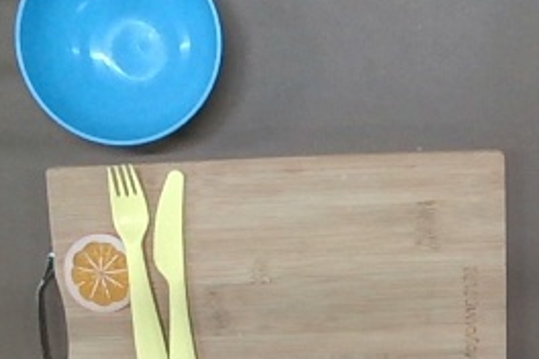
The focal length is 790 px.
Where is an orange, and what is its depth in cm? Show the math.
Location: (94, 270)
Edge pixels: (95, 235), (95, 311)
Span in pixels = 311 - 235 = 76 px
Real span ≈ 5.5 cm
Depth = focal length · real span / span in pixels = 790 · 5.5 / 76 = 57.2 cm
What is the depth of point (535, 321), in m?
0.598
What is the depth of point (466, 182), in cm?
56.8
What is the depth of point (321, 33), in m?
0.566
